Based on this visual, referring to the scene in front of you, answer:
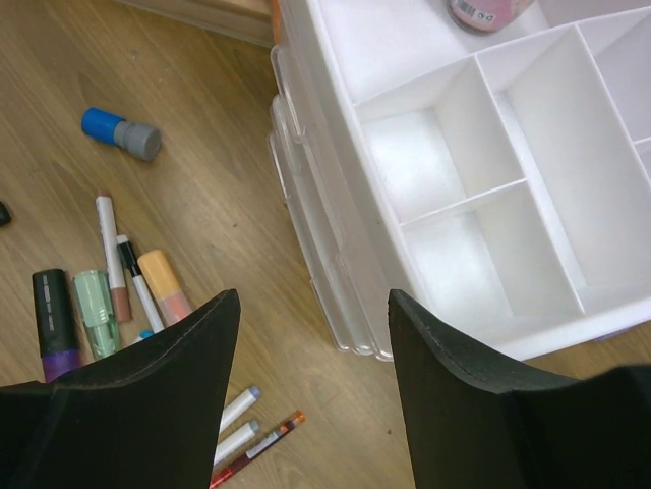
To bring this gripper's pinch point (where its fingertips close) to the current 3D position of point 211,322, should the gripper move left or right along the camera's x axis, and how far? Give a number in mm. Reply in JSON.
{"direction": "left", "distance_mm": 28}

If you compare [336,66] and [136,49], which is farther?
[136,49]

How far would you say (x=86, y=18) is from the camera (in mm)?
411

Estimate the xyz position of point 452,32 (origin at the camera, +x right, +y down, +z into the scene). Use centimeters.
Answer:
(7.4, -12.7, 23.5)

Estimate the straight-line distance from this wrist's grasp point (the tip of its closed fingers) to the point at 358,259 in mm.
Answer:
89

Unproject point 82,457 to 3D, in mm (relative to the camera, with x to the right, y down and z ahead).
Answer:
(-37, 32, 59)

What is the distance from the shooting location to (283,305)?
0.39 metres

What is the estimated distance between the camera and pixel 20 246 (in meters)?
0.36

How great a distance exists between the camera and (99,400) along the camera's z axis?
0.197ft

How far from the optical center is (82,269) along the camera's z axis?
1.186 ft

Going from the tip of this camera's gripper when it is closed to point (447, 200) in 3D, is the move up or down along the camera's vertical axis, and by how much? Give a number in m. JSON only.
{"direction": "up", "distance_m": 0.044}

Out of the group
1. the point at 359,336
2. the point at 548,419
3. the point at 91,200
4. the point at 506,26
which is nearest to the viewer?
the point at 548,419

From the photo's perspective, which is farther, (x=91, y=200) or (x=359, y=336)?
(x=91, y=200)

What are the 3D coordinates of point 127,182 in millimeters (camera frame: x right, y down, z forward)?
(-194, -62, 384)

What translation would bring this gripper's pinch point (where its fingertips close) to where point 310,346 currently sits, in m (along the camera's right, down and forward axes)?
(-0.011, 0.077, 0.235)

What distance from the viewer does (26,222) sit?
36.1cm

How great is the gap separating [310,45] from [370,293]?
0.457 ft

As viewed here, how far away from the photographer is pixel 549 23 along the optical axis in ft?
0.83

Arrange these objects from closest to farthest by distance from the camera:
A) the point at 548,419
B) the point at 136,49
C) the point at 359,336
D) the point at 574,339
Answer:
the point at 548,419
the point at 574,339
the point at 359,336
the point at 136,49

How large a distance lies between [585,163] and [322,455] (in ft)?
1.04

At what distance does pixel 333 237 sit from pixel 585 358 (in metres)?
0.34

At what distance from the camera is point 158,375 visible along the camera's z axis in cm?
8.0

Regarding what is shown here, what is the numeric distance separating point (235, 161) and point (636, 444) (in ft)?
1.33

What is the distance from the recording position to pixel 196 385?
0.10 meters

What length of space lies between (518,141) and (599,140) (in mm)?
46

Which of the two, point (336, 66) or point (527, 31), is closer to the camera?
point (336, 66)

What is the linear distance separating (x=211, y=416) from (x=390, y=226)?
108 mm
